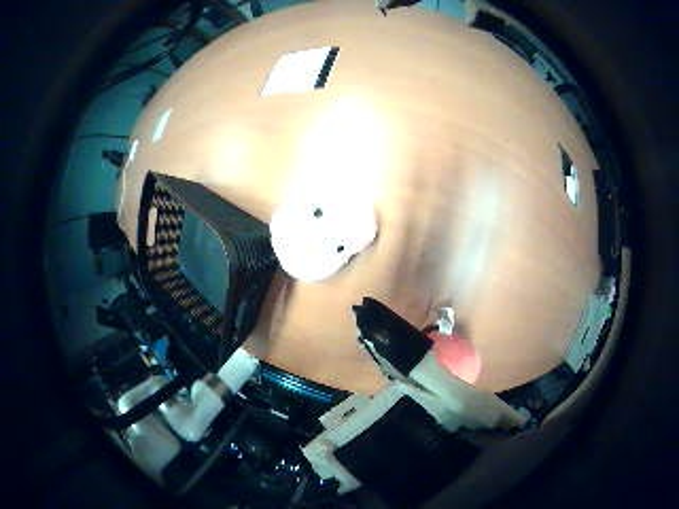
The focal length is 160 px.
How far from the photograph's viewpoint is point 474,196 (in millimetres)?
200

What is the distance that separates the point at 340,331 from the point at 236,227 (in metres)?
0.249

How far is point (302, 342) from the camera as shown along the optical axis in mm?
302

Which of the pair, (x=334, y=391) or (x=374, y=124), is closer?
(x=374, y=124)

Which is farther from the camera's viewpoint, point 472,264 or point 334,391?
point 334,391

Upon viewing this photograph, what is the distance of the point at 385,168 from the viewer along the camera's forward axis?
0.225 meters

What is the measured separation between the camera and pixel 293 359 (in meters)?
0.316

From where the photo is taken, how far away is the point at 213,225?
13.9 cm

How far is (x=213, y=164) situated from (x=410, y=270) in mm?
478

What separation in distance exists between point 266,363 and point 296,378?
10.0cm

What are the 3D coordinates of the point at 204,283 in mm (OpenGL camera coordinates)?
(-347, -88, -338)

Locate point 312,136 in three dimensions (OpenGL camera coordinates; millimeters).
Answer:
(-41, 196, -238)

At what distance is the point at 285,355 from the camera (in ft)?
1.047

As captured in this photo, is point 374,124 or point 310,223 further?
point 374,124

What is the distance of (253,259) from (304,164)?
17.7cm

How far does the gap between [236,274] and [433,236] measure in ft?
0.901

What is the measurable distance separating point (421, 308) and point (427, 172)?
0.738ft

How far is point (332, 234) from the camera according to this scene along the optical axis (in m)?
0.166

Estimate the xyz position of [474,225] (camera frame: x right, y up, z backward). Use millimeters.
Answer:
(227, 40, -208)

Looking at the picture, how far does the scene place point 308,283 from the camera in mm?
278

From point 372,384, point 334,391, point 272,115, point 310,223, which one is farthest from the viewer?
point 334,391

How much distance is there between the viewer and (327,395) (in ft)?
1.186

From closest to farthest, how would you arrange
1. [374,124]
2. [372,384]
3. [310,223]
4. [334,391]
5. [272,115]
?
[310,223] → [374,124] → [272,115] → [372,384] → [334,391]
